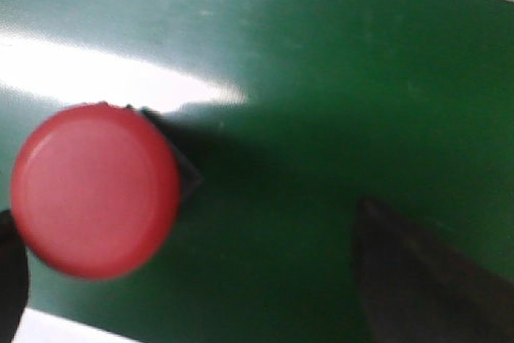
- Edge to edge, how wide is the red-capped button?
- roughly 34 millimeters
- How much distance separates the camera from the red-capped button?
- roughly 98 millimeters
